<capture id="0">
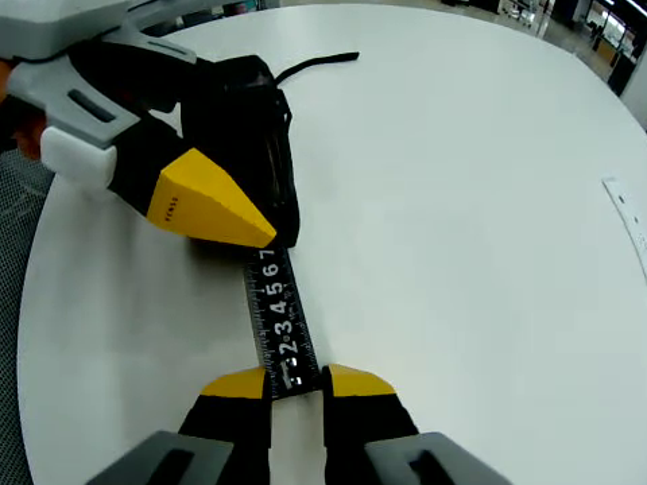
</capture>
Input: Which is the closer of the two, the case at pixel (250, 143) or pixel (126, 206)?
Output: the case at pixel (250, 143)
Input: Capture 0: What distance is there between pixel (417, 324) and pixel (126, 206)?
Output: 203mm
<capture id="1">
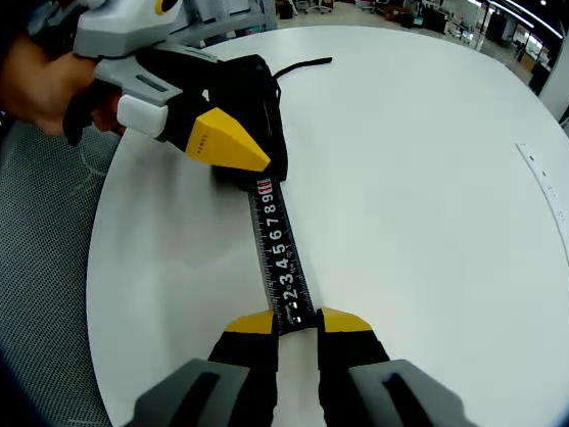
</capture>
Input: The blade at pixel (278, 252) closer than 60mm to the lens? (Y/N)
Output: N
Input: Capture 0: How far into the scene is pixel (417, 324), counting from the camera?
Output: 138mm
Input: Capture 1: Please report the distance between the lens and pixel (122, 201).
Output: 187mm
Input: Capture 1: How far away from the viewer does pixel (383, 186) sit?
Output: 157mm
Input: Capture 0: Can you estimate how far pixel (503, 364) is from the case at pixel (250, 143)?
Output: 170mm
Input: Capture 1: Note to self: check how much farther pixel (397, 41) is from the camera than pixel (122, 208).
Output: 130mm
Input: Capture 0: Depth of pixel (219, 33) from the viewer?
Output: 307mm
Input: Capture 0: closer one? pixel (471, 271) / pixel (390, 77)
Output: pixel (471, 271)
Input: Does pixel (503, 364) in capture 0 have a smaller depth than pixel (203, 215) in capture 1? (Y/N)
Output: Y
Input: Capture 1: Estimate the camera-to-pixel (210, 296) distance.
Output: 136mm
